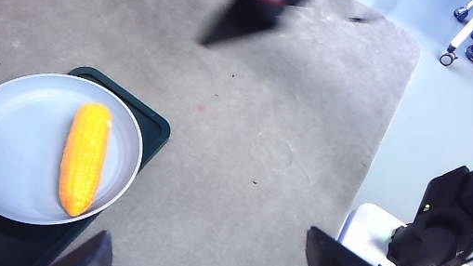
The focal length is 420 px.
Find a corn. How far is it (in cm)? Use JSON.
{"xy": [85, 157], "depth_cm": 48.1}
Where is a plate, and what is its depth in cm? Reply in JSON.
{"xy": [4, 142], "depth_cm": 50.4}
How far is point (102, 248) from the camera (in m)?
0.11
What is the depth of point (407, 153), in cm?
184.6
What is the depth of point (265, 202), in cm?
56.1
